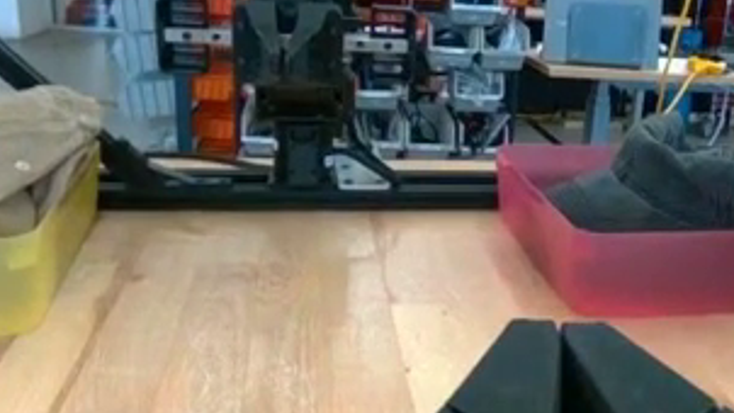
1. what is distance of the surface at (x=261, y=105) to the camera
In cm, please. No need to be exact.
Roughly 75cm.
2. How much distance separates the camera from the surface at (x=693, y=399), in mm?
About 73mm from the camera.
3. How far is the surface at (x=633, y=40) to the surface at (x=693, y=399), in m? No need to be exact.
About 2.47m, straight-line.
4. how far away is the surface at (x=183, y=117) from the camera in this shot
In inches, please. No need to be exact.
Approximately 112in.
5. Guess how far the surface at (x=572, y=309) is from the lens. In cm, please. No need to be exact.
It's roughly 56cm from the lens.
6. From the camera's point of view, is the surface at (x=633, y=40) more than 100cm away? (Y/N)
Y
